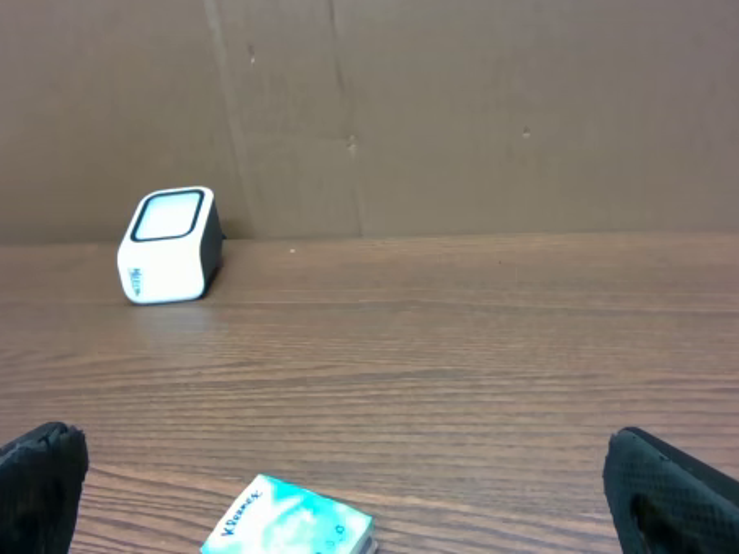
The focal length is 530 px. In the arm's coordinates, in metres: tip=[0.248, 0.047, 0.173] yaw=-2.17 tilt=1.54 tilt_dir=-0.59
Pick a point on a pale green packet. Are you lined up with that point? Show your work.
Pale green packet: pixel (284, 520)
Where the gripper would land if lowered straight down: below the image
Offset right in the image: about -0.056 m
Offset up in the image: about 0.110 m
Image right, in the arm's axes = (cos(yaw), sin(yaw)) = (cos(-2.17), sin(-2.17)) = (-0.564, -0.826)
Image up, in the arm's axes = (-sin(yaw), cos(yaw)) = (0.826, -0.564)
Move = offset right * image right + offset up * image up = -0.056 * (-0.564, -0.826) + 0.110 * (0.826, -0.564) = (0.122, -0.016) m
New position = tip + move = (0.248, 0.047) + (0.122, -0.016) = (0.370, 0.031) m
Length of the move = sqrt(0.122^2 + (-0.016)^2) = 0.123 m
Lined up (within 0.02 m)? 0.123 >= 0.02, so no
